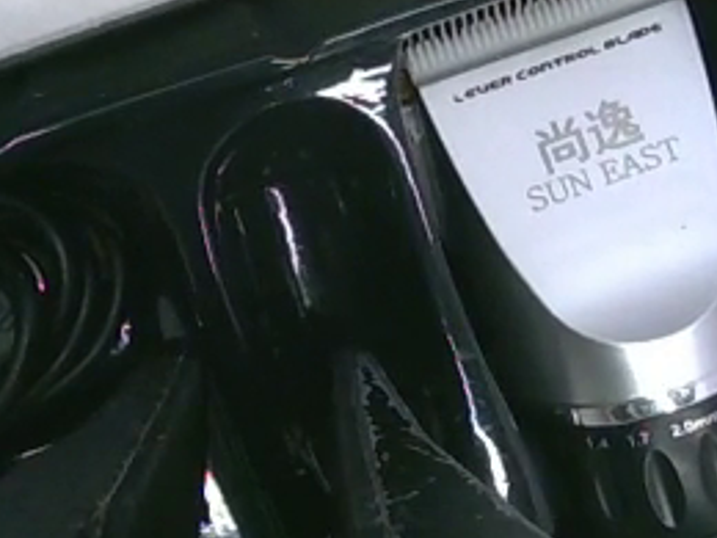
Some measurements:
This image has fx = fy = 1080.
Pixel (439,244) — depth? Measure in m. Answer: 0.137 m
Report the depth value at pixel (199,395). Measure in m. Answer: 0.149 m
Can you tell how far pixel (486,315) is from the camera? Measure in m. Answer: 0.143 m
